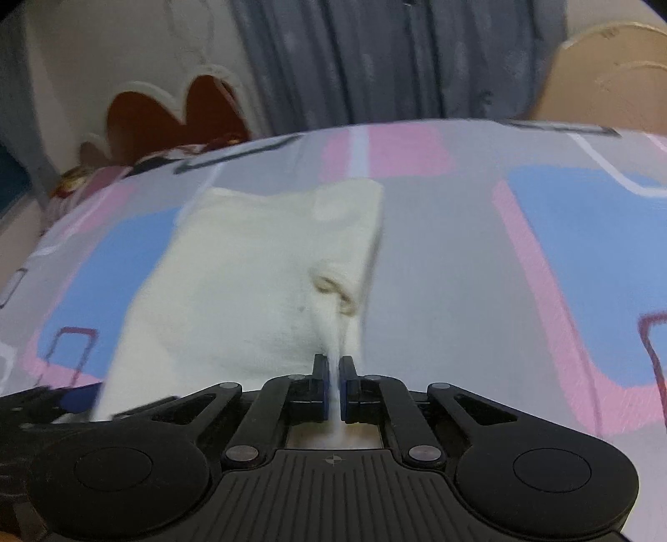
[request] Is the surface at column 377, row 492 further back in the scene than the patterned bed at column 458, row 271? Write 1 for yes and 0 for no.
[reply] 0
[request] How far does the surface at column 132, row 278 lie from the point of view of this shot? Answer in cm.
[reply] 28.8 centimeters
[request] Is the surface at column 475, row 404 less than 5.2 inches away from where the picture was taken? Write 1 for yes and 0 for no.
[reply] 1
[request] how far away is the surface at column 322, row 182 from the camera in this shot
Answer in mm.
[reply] 326 millimeters
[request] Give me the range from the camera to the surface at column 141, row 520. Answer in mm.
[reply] 33 millimeters
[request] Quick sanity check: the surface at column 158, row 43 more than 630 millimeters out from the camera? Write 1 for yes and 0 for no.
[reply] 1
